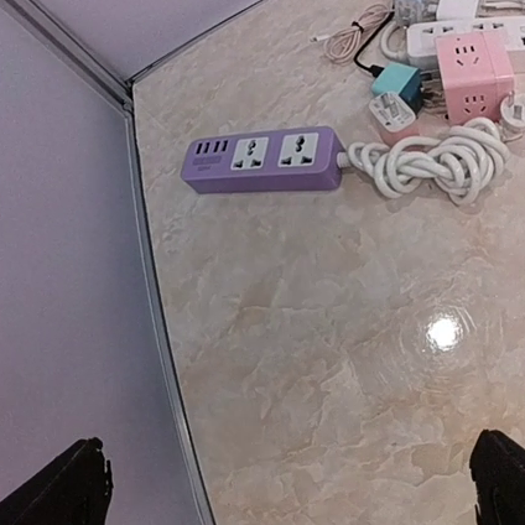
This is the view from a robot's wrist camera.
If I crop the image to keep only what lies right of the gripper, will the pink adapter seen at 474,65 still be in the crop?

yes

Is the moulded white plug seen at 521,108 neither left of the centre nor in the exact middle of the photo?

yes

